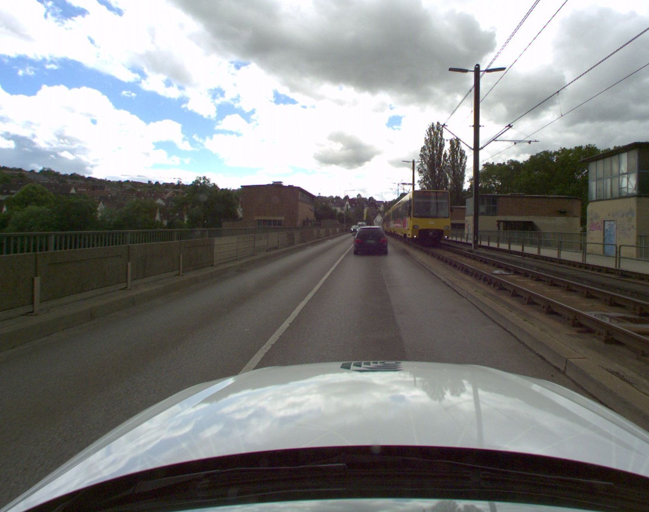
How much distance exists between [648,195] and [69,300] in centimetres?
2124

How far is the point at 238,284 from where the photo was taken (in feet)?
34.2

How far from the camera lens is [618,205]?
16.8 meters

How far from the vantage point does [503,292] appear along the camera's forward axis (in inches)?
303

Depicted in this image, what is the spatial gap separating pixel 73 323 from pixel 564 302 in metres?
8.23

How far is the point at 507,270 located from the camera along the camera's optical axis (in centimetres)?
1147

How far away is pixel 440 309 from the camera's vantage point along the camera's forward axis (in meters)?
6.62

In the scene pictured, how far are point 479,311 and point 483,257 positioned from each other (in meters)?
8.81

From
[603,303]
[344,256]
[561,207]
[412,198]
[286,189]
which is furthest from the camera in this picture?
[286,189]

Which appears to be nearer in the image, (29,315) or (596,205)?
(29,315)

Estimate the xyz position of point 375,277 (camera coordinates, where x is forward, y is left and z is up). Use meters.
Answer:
(10.87, -1.54, -0.62)

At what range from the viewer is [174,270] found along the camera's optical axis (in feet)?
32.9

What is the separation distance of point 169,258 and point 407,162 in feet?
130

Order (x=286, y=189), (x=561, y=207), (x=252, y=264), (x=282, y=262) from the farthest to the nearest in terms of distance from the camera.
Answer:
(x=286, y=189)
(x=561, y=207)
(x=282, y=262)
(x=252, y=264)

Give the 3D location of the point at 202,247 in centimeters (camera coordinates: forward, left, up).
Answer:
(1174, 361, 30)

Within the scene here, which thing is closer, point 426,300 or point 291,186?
point 426,300

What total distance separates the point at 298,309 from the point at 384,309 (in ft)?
5.20

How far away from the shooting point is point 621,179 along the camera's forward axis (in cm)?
1670

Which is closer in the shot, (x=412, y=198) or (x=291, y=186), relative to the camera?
(x=412, y=198)

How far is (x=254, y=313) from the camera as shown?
6.90 metres

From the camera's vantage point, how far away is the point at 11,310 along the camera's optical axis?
5802 millimetres

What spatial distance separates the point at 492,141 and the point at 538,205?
28.9m

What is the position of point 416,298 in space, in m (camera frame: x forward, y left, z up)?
(7.58, -1.92, -0.86)
